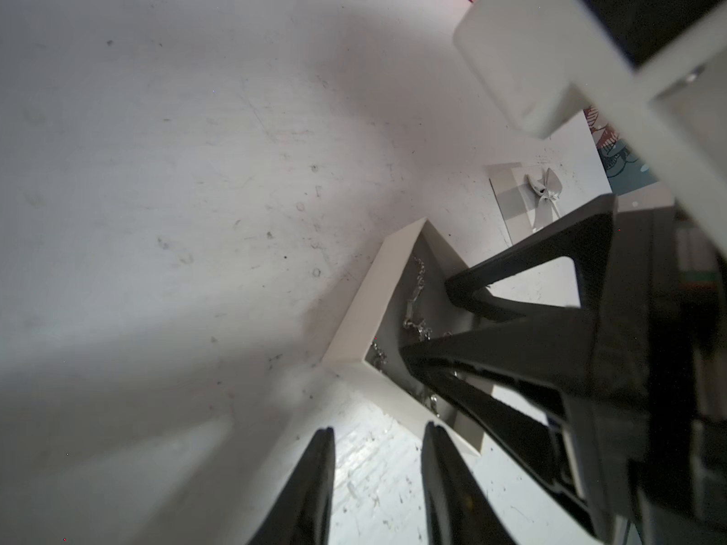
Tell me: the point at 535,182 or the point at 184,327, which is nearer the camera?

the point at 184,327

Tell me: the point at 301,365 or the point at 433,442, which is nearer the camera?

the point at 433,442

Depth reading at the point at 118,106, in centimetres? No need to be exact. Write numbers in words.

eleven centimetres

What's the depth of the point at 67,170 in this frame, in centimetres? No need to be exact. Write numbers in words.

nine centimetres

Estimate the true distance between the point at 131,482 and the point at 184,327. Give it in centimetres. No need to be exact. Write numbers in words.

four centimetres

